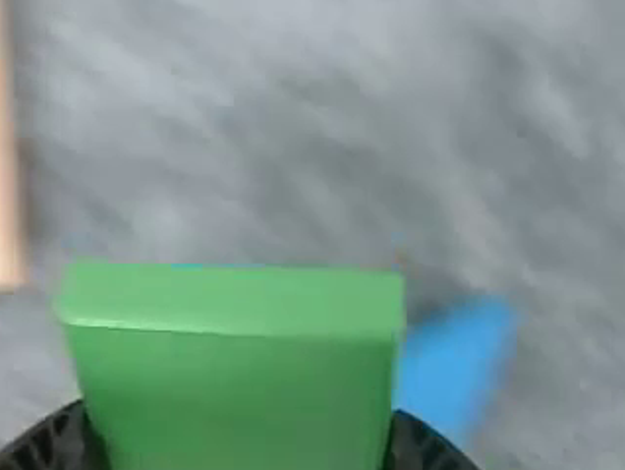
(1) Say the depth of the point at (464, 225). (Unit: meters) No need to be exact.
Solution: Approximately 0.17 m.
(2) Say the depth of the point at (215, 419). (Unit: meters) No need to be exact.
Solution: Approximately 0.11 m.
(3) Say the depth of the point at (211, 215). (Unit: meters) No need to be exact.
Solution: Approximately 0.16 m.
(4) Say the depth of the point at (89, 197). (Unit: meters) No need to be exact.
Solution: Approximately 0.15 m.
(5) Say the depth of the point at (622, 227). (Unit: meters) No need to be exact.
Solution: Approximately 0.18 m.
